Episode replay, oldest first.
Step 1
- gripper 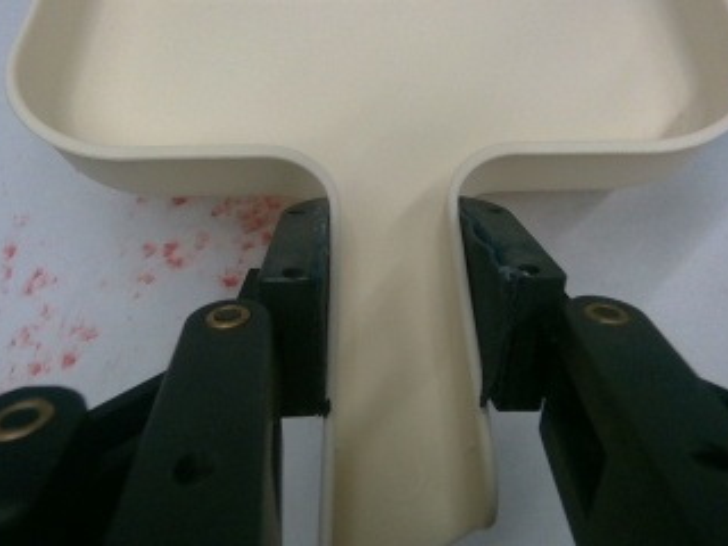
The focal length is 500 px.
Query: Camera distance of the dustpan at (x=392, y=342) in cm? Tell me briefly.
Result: Roughly 9.6 cm.
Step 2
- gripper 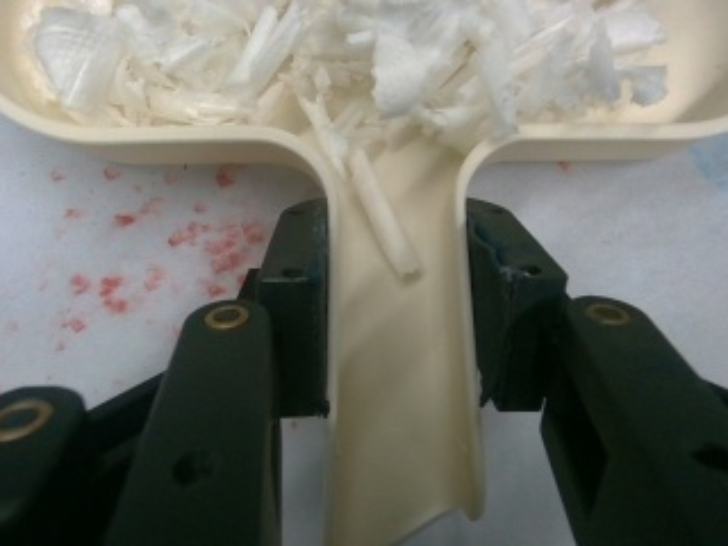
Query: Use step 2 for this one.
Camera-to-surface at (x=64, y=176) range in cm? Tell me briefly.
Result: Roughly 11.4 cm from the viewpoint.
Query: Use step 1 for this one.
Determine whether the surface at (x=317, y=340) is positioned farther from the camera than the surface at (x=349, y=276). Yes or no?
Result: no
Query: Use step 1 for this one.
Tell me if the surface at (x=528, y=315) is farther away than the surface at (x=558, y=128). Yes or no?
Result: no
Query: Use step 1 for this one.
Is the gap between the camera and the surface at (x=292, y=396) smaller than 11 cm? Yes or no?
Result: yes
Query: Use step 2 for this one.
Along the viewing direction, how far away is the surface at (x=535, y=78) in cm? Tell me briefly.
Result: Looks like 9.1 cm.
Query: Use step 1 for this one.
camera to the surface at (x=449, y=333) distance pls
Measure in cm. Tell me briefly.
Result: Estimated at 9.4 cm.
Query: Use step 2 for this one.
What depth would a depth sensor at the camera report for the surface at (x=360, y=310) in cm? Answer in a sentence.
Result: I'd say 9.8 cm.
